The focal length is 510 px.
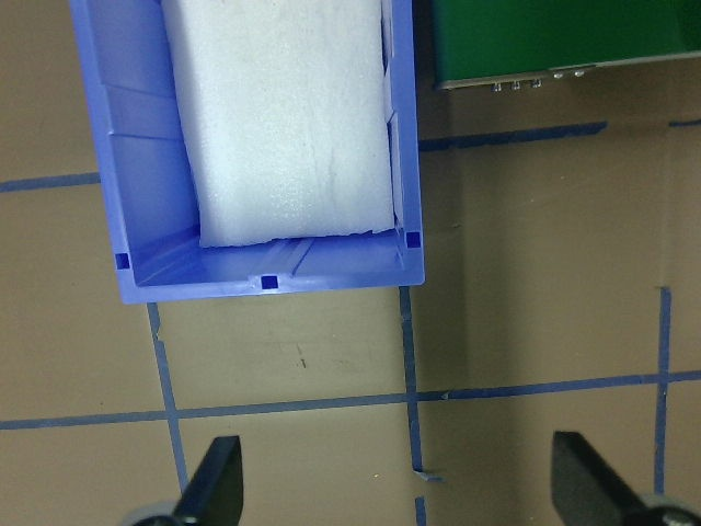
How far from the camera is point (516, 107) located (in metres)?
0.44

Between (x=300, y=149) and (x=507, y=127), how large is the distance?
0.18 meters

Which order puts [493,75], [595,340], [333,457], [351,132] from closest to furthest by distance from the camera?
[493,75], [351,132], [595,340], [333,457]

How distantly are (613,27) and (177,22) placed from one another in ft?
1.07

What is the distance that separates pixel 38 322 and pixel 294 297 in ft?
0.84

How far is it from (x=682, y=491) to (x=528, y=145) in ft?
1.33

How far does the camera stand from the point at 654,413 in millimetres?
515

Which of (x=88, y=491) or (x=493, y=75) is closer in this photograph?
(x=493, y=75)

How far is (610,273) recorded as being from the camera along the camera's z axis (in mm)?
478

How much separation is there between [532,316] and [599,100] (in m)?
0.20

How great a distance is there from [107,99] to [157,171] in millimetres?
69

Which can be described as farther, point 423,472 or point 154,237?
point 423,472

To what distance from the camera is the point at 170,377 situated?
515 millimetres

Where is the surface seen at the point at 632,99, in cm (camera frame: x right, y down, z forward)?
(23.4, -14.2, 43.7)

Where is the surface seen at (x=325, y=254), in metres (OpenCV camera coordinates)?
(-0.026, -0.007, 0.393)

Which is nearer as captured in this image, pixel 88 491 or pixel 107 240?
pixel 107 240

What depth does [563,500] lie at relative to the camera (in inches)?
5.23

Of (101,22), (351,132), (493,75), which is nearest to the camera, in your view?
(101,22)

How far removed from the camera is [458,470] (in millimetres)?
534

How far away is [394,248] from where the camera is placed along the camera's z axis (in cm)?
39.5

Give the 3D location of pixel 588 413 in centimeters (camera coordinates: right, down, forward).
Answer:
(23.2, 15.2, 51.7)

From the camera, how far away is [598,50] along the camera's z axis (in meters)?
0.36

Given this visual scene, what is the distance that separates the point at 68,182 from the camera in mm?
467
